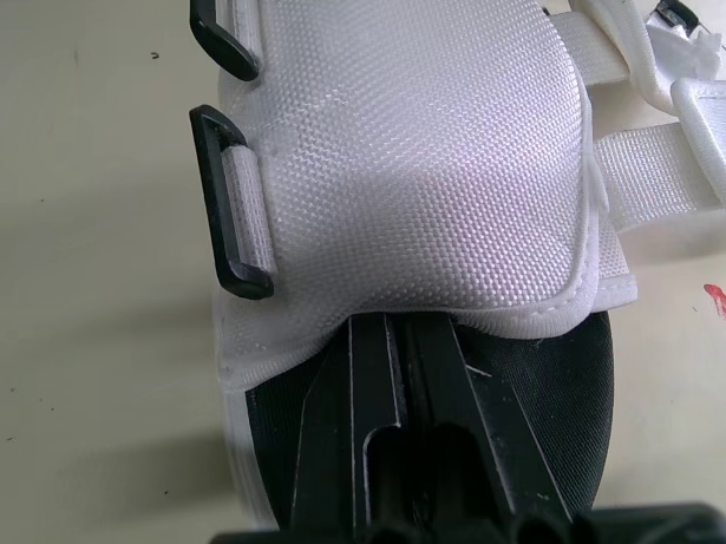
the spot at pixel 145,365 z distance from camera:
11 centimetres
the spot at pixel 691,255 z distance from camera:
18 centimetres
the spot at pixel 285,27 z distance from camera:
9 centimetres
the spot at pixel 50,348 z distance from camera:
11 centimetres
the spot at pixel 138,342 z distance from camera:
11 centimetres
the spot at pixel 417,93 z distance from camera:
9 centimetres
